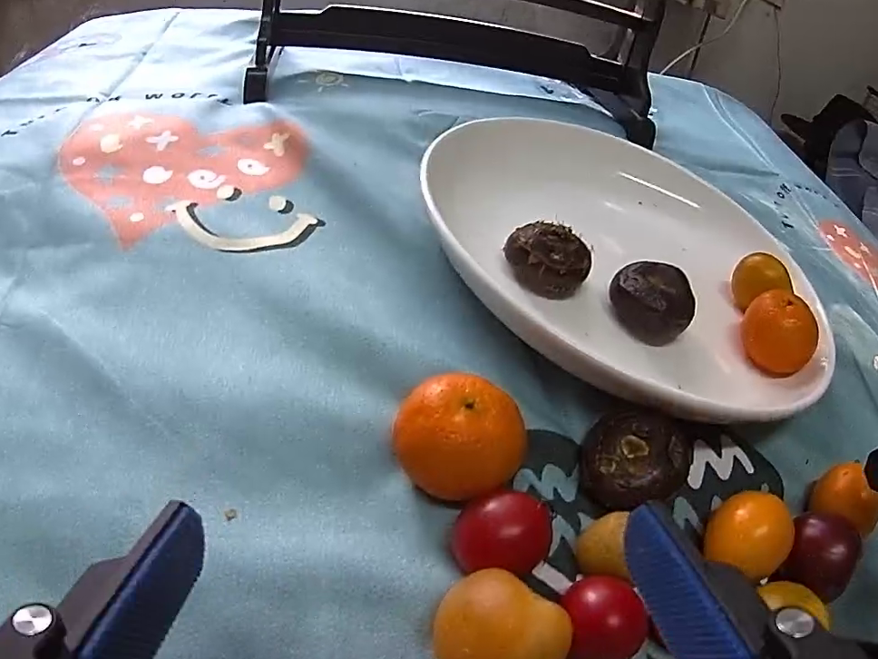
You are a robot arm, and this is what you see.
Prompt: If a gripper meant to grasp the leftmost of the orange located at x=459, y=435 or the dark mottled brown fruit located at x=636, y=456 in the image slipped onto the other one, which did it end up grasping? Format: JSON
Response: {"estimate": "the dark mottled brown fruit"}

Prompt: If the dark mottled brown fruit located at x=636, y=456 were slid straight toward the orange located at x=459, y=435, would it move right or left across the image? Format: JSON
Response: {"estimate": "left"}

